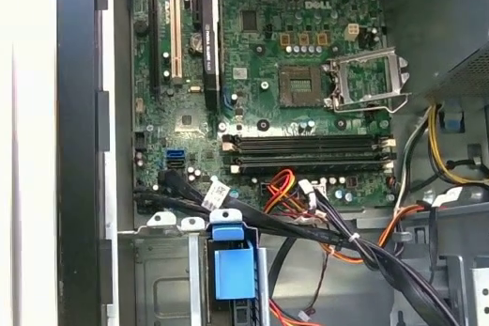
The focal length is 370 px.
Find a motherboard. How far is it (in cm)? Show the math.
Pixel: (242, 98)
Opposite edges: (134, 95), (383, 95)
Apparent size = 383 - 134 = 249 px
Real size: about 23.0 cm
Distance = focal length * real size / apparent size = 370 * 23.0 / 249 = 34.2 cm
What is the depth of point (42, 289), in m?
0.34
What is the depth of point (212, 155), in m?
0.34
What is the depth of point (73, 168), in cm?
18.0
